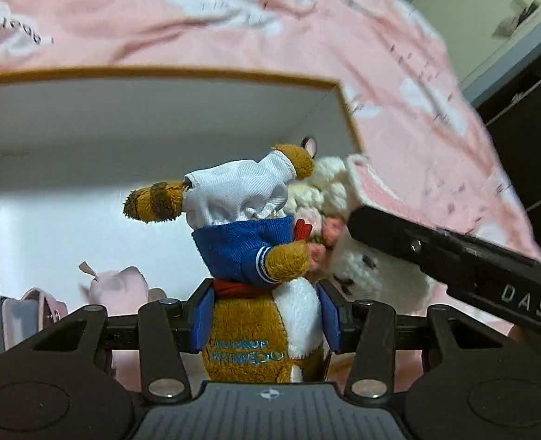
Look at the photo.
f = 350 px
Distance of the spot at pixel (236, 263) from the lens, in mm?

approximately 111 mm

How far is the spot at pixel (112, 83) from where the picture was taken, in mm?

approximately 180 mm

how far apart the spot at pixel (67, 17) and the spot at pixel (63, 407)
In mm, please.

approximately 381 mm

